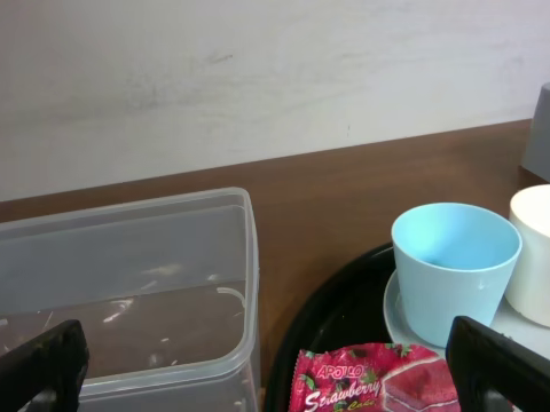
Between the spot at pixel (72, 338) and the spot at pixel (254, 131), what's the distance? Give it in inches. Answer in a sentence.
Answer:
That's roughly 21.1 in.
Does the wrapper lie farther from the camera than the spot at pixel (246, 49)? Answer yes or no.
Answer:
No
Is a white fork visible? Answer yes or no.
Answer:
No
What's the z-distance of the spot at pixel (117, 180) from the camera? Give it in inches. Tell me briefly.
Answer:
Roughly 24.9 in from the viewpoint.
